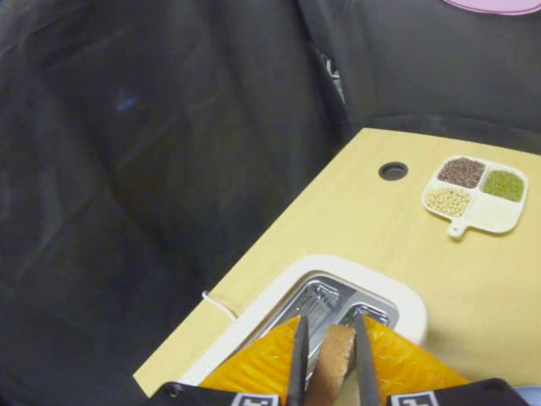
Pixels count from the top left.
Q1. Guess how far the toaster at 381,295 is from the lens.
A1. 15.6 centimeters.

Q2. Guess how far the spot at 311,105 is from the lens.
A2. 72.3 centimeters.

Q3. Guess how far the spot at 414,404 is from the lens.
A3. 5.2 centimeters.

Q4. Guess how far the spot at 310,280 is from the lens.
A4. 20.4 centimeters.

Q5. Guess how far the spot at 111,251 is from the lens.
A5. 51.7 centimeters.

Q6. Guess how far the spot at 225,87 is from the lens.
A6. 58.8 centimeters.

